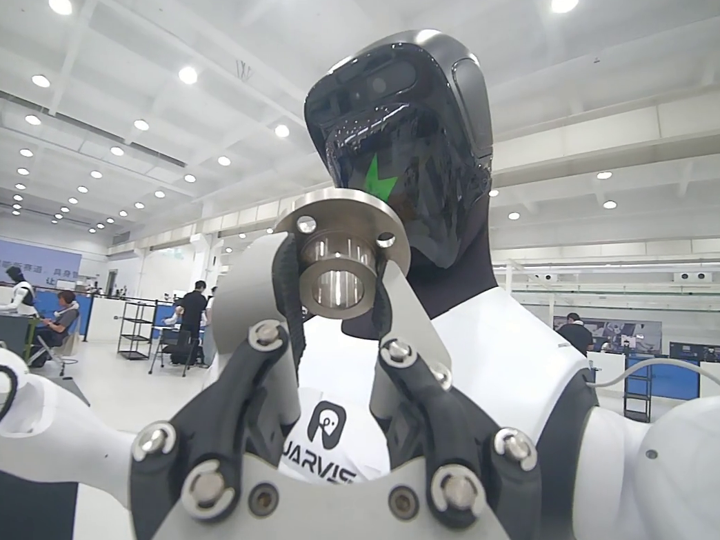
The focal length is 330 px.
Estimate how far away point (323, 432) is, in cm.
24.1
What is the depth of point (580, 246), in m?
7.25
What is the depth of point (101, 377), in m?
3.99
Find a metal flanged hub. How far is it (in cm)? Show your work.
Location: (345, 232)
Endpoints: (300, 267), (404, 227)
Apparent size = sqrt((404 - 300)^2 + (267 - 227)^2) = 111 px
Real size: about 4.5 cm
Distance = focal length * real size / apparent size = 330 * 4.5 / 111 = 13.4 cm
